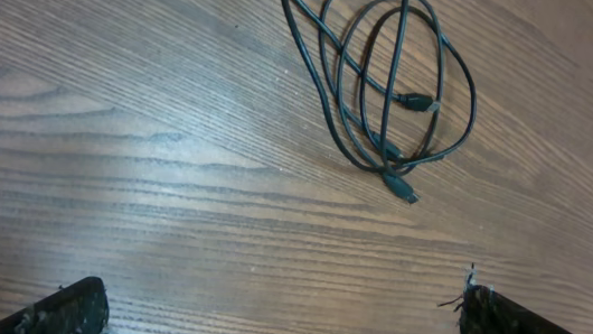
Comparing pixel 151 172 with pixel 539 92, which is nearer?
pixel 151 172

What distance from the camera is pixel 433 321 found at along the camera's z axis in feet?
1.247

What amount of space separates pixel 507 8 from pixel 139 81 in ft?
1.379

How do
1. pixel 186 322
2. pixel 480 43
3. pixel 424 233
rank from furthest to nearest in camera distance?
pixel 480 43 > pixel 424 233 > pixel 186 322

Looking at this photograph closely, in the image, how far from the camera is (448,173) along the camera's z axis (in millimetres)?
388

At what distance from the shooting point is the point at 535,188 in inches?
18.03

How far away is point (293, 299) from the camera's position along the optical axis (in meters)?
0.305

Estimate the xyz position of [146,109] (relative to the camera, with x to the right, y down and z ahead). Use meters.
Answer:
(-0.105, -0.040, 0.252)

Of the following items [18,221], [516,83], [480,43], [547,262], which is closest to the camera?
[18,221]

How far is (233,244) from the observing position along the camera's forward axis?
0.281 meters

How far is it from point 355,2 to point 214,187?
0.209 metres

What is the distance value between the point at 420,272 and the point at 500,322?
310 millimetres

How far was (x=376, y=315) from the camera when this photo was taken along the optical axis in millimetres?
345

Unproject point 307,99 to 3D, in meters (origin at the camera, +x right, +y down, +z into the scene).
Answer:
(0.009, -0.057, 0.310)

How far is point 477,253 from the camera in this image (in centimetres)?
41.0

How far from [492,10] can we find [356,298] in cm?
35.5

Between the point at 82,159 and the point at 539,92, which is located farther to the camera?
the point at 539,92

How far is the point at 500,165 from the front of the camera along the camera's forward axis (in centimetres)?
42.7

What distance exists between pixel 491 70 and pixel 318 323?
337 mm

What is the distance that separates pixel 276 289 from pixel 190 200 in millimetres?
103

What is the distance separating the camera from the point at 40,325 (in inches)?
2.69

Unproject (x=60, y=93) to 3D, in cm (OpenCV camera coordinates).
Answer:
(-15.1, -4.7, 22.9)

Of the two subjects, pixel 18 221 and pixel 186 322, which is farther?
pixel 186 322
